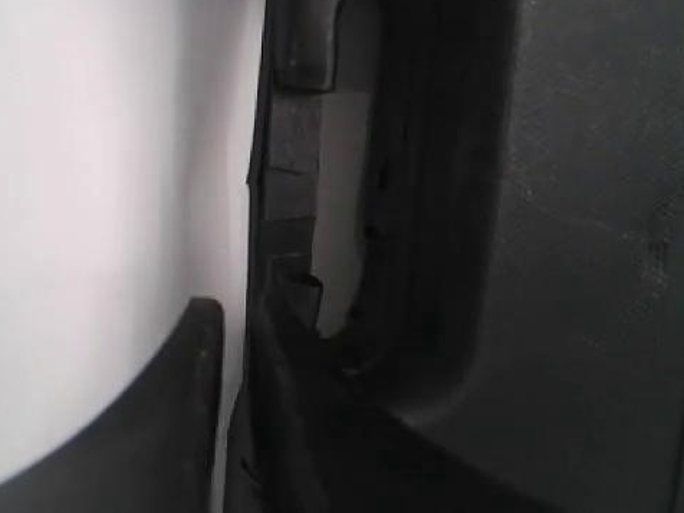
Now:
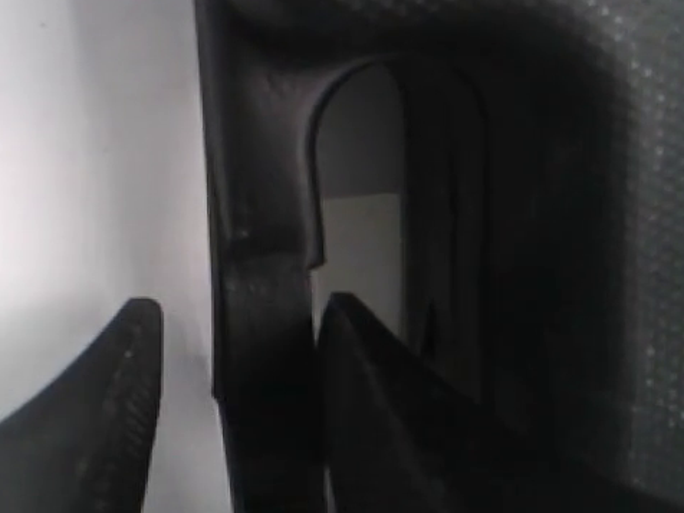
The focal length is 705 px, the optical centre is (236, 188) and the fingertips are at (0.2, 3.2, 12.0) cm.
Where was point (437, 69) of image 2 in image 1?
out of view
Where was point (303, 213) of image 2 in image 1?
[328, 58]
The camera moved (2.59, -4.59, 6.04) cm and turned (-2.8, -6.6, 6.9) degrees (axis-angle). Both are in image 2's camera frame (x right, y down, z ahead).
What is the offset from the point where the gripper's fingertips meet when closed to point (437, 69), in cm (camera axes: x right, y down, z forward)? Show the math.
Match in image 1: out of view, so can't triangulate
Depth ≈ 10.7 cm
Right of the camera = (x − centre x) × depth ÷ focal length = (437 − 236) × 10.7 ÷ 705 = 3.1 cm
Down from the camera = (y − centre y) × depth ÷ focal length = (69 − 188) × 10.7 ÷ 705 = -1.8 cm
Offset = (right, down, depth) − fingertips = (3.1, -1.8, 10.7) − (0.2, 3.2, 12.0) = (2.9, -5.0, -1.3) cm
Between the fingers? no
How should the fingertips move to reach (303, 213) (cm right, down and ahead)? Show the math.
Match in image 1: (328, 58)
Lens distortion: small
Without the rotation = (328, 58) rotated by (2.8, 6.6, -6.9) degrees = (394, 3)
Disparity in y = 3 − 213 = -210 px
Pixels from centre = 3 − 188 = -185 px
Depth = (focal length × move down − pixels from centre × move ahead) ÷ disparity = (705 × (-4.59) − (-185) × 6.04) ÷ (-210) = (-3235.95 − (-1117.4)) ÷ (-210) = -2118.55 ÷ (-210) = 10.1 cm
Right of the camera = (x − centre x) × depth ÷ focal length = (303 − 236) × 10.1 ÷ 705 = 1.0 cm
Down from the camera = (y − centre y) × depth ÷ focal length = (213 − 188) × 10.1 ÷ 705 = 0.4 cm
Offset = (right, down, depth) − fingertips = (1.0, 0.4, 10.1) − (0.2, 3.2, 12.0) = (0.8, -2.8, -1.9) cm
Between the fingers? no
